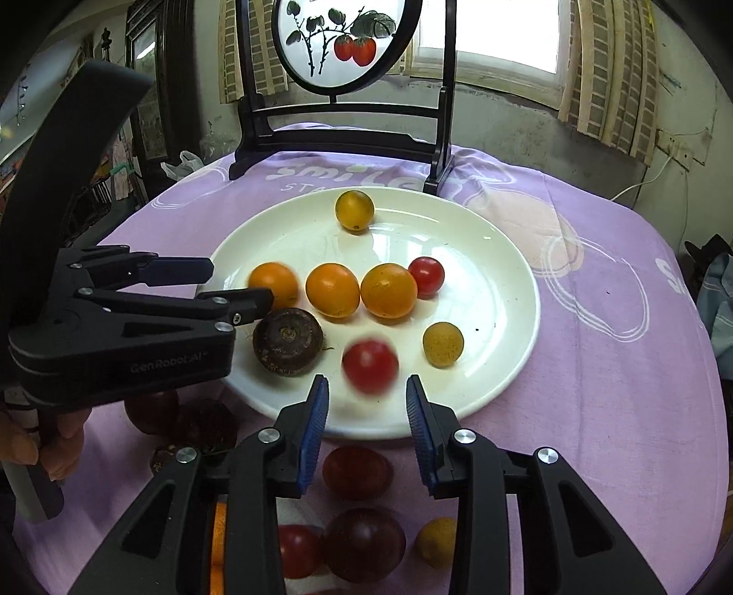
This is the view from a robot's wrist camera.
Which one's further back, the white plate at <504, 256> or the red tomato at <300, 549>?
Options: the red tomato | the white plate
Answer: the white plate
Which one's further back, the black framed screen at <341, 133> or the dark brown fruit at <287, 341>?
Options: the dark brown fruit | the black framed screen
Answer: the black framed screen
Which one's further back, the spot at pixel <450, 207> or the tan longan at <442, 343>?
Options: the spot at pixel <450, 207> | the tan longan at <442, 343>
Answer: the spot at pixel <450, 207>
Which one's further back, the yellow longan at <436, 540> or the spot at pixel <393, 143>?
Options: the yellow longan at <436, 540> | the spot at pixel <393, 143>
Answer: the spot at pixel <393, 143>
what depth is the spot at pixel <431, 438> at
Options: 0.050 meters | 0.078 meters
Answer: 0.078 meters
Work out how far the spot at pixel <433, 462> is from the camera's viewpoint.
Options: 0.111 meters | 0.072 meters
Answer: 0.072 meters
